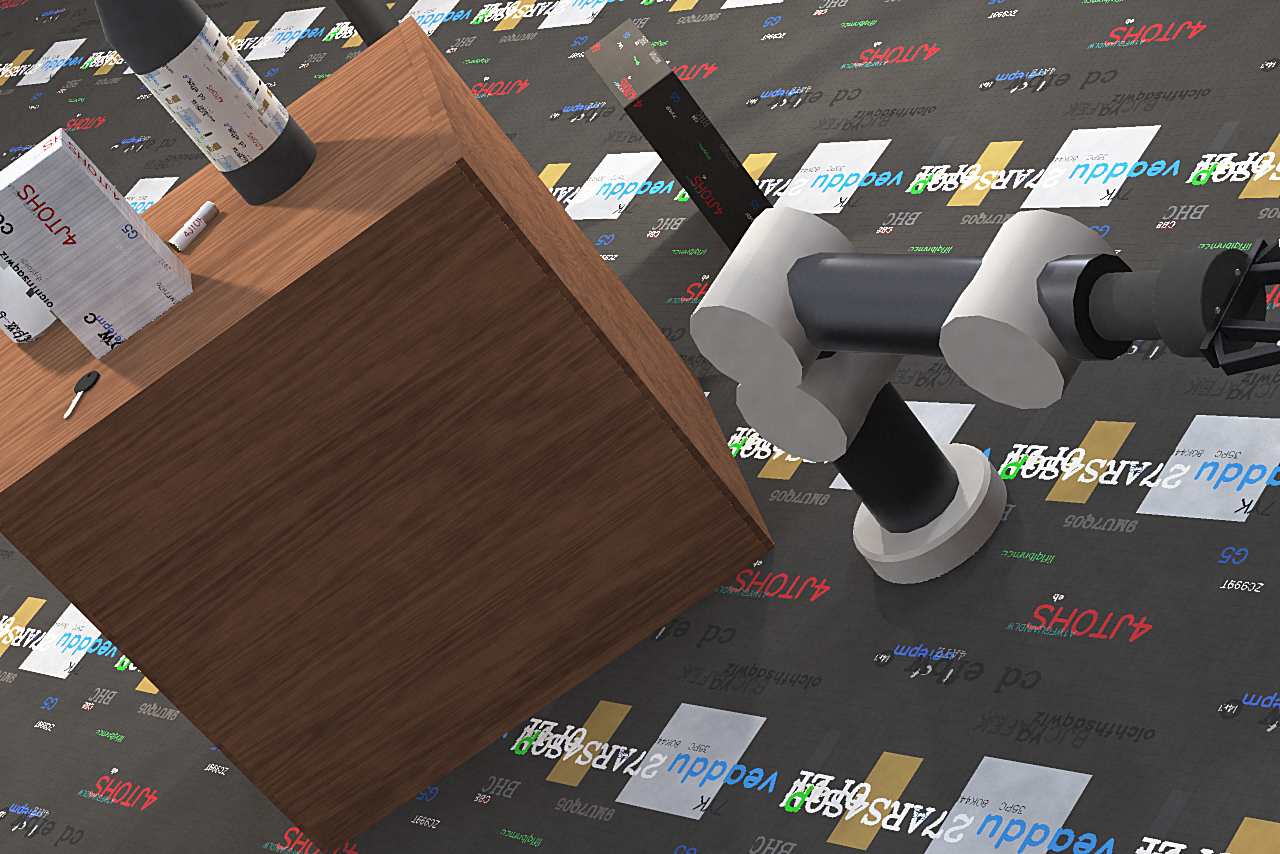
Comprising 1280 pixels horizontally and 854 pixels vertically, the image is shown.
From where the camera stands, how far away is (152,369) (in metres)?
2.28

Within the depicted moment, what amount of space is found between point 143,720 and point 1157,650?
1.20 metres

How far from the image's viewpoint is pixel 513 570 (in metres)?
2.41

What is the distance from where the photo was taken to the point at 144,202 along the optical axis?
389.8 cm

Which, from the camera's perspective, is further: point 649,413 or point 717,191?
point 717,191

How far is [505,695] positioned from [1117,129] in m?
0.76

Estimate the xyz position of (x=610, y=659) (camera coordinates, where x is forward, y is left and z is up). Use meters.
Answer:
(2.472, 0.026, -0.202)

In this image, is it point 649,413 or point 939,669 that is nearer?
point 939,669

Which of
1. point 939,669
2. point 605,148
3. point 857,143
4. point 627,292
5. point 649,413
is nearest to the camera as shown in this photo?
point 939,669

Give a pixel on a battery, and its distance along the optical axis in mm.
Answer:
(194, 227), 2414 mm

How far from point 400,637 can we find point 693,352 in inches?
19.60

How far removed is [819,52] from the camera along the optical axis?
3.06 meters

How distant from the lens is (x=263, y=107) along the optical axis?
2.35 m

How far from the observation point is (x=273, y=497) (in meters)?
2.33

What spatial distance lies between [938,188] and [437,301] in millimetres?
642

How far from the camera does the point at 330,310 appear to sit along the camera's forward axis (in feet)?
7.42

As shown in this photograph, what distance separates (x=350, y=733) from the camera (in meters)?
2.46

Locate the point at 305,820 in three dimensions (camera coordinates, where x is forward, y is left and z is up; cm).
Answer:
(249.0, 29.3, -34.5)
